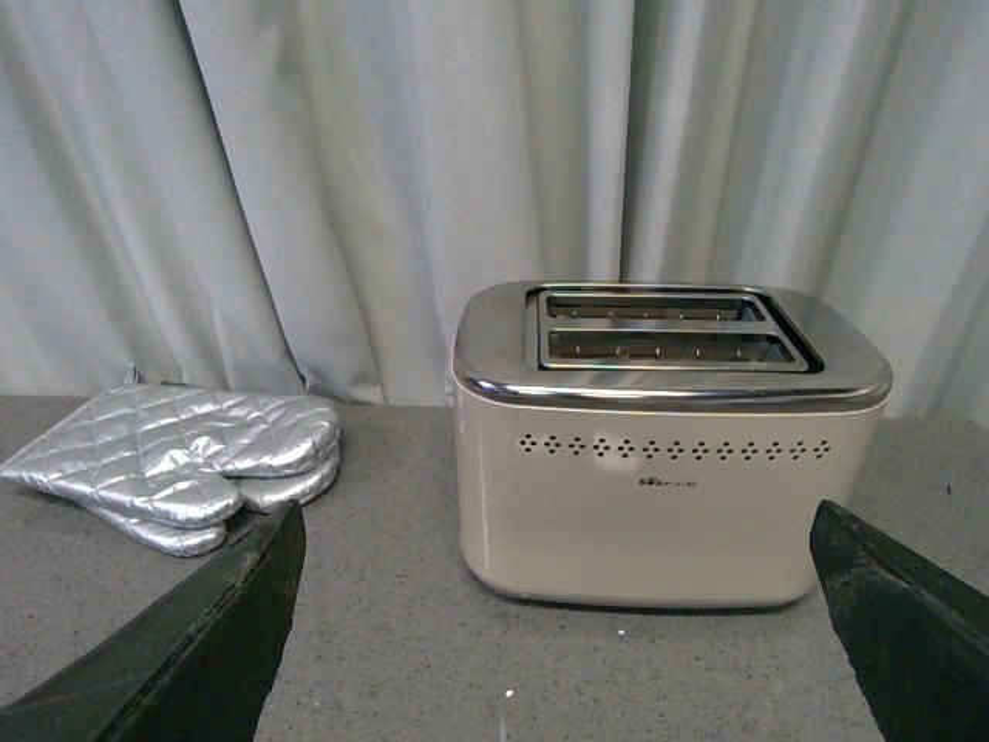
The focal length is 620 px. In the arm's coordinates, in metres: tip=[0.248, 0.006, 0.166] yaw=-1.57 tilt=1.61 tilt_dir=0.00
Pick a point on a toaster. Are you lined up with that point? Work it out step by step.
Toaster: at (657, 433)
Where the gripper would land if it went straight down: below the picture
Offset right in the picture: about 0.074 m
Offset up in the picture: about 0.196 m
Picture right, in the arm's axes = (cos(yaw), sin(yaw)) = (cos(-1.57), sin(-1.57)) = (0.001, -1.000)
Picture up, in the arm's axes = (-sin(yaw), cos(yaw)) = (1.000, 0.001)
Move = offset right * picture right + offset up * picture up = 0.074 * (0.001, -1.000) + 0.196 * (1.000, 0.001) = (0.196, -0.074) m
Goal = tip + move = (0.248, 0.006) + (0.196, -0.074) = (0.444, -0.068) m
Length of the move = sqrt(0.196^2 + (-0.074)^2) = 0.210 m
Lined up (within 0.02 m)? 0.210 >= 0.02, so no
